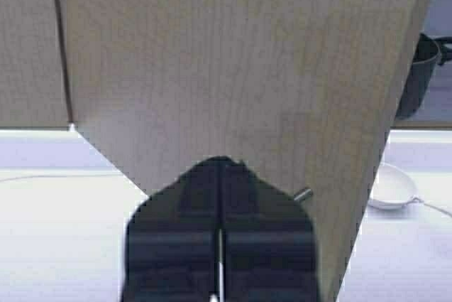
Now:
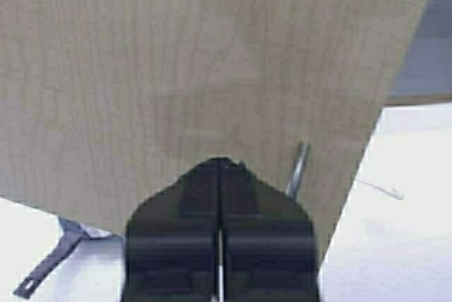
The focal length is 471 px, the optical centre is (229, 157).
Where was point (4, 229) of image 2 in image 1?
[129, 212]
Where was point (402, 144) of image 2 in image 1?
out of view
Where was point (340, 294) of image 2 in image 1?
[413, 301]
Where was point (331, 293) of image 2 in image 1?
[405, 299]
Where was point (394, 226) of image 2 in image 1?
out of view
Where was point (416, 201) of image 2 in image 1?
out of view
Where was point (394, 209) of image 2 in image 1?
out of view
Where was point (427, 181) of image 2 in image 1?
out of view
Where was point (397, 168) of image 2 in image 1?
out of view
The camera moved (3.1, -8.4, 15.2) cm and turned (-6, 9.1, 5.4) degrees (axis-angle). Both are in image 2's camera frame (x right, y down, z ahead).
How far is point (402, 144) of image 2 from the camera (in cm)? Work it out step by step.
Same point in image 1: out of view, so can't triangulate
Depth by eye ≈ 115.4 cm
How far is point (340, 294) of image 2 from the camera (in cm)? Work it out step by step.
Same point in image 1: (413, 301)
Lens distortion: small
With the camera's turn undone = (413, 301) rotated by (6, -9.1, -5.4) degrees = (337, 230)
Shift in y = 230 − 294 = -64 px
Pixels from centre = 230 − 157 = 73 px
Depth = (focal length × move down − pixels from centre × move ahead) / shift = (471 × (-8.4) − 73 × 15.2) / (-64) = (-3956.4 − 1109.6) / (-64) = -5066 / (-64) = 79.2 cm
